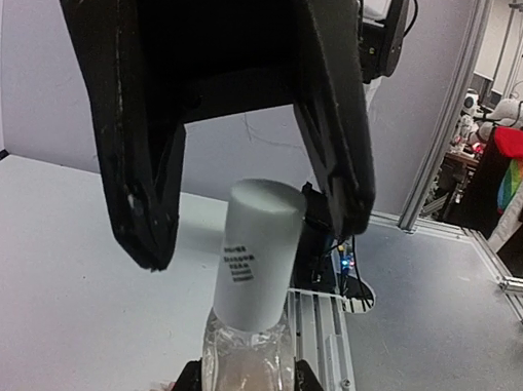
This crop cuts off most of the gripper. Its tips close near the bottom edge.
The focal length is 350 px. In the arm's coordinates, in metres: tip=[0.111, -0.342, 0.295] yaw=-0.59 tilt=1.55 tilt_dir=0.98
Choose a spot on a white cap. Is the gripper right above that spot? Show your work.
White cap: at (257, 253)
Spot straight below the gripper: (251, 372)
Error right in the picture: about -0.007 m
Error up in the picture: about -0.005 m (as if seen from straight overhead; perspective puts the point's pixel above the landing spot)
Picture right, in the arm's axes = (cos(yaw), sin(yaw)) = (cos(-0.59), sin(-0.59)) = (0.831, -0.556)
Picture up, in the arm's axes = (-sin(yaw), cos(yaw)) = (0.556, 0.831)
Move = error right * picture right + error up * picture up = -0.007 * (0.831, -0.556) + (-0.005) * (0.556, 0.831) = (-0.009, 0.000) m
Goal = tip + move = (0.111, -0.342) + (-0.009, 0.000) = (0.102, -0.342) m
Distance to move = sqrt((-0.009)^2 + 0.000^2) = 0.009 m
Lined up (within 0.02 m)? 0.009 < 0.02, so yes
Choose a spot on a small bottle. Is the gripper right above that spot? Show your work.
Small bottle: at (247, 388)
Spot straight below the gripper: (251, 372)
Error right in the picture: about -0.004 m
Error up in the picture: about -0.017 m
Picture right, in the arm's axes = (cos(yaw), sin(yaw)) = (cos(-0.59), sin(-0.59)) = (0.831, -0.556)
Picture up, in the arm's axes = (-sin(yaw), cos(yaw)) = (0.556, 0.831)
Move = error right * picture right + error up * picture up = -0.004 * (0.831, -0.556) + (-0.017) * (0.556, 0.831) = (-0.013, -0.012) m
Goal = tip + move = (0.111, -0.342) + (-0.013, -0.012) = (0.098, -0.354) m
Distance to move = sqrt((-0.013)^2 + (-0.012)^2) = 0.018 m
Lined up (within 0.02 m)? 0.018 < 0.02, so yes
